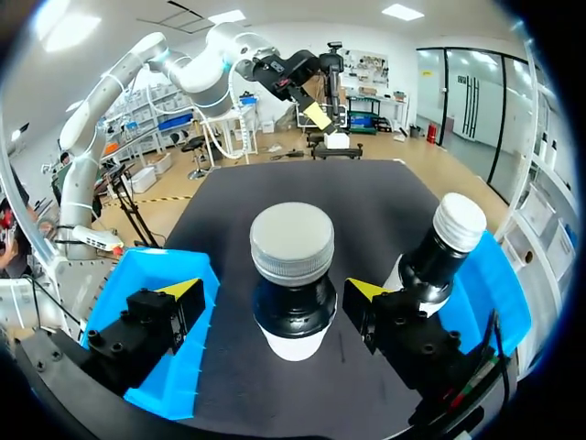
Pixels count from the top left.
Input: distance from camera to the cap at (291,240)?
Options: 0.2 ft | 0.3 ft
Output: 0.3 ft
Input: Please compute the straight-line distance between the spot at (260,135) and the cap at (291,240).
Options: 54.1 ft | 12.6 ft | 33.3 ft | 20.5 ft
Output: 12.6 ft
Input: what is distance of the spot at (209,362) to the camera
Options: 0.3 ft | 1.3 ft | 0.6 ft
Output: 0.6 ft
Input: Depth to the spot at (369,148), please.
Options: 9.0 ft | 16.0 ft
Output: 9.0 ft
